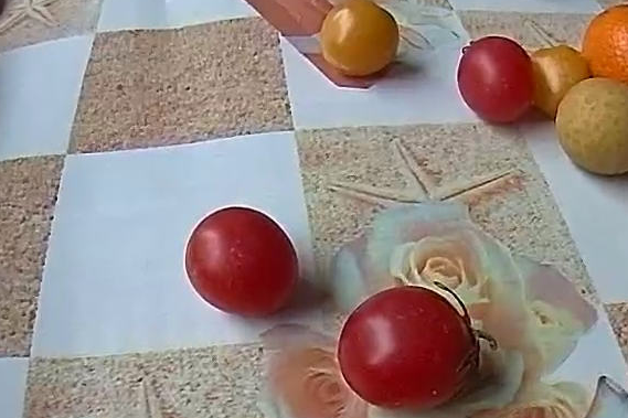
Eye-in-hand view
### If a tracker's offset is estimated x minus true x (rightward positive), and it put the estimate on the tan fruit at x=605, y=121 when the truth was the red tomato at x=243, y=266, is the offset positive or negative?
positive

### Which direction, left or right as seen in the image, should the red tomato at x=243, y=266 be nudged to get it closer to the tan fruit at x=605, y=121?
right

